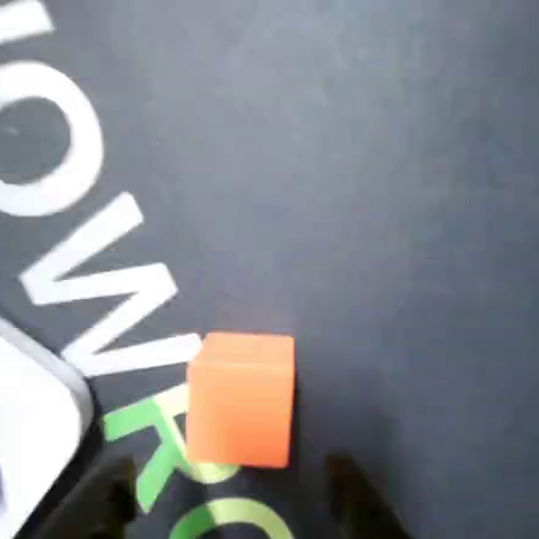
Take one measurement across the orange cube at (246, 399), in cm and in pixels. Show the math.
Actual span ≈ 2.5 cm
Edge pixels: (189, 397), (293, 401)
Span in pixels = √((293 - 189)² + (401 - 397)²) = 104 px
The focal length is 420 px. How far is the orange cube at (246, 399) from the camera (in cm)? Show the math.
Distance from the camera = focal length · actual span / span in pixels = 420 · 2.5 / 104 = 10.1 cm
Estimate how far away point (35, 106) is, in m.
0.109
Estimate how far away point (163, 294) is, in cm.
12.0
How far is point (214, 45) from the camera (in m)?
0.105
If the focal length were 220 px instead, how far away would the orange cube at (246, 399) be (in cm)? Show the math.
Distance from the camera = focal length · actual span / span in pixels = 220 · 2.5 / 104 = 5.3 cm
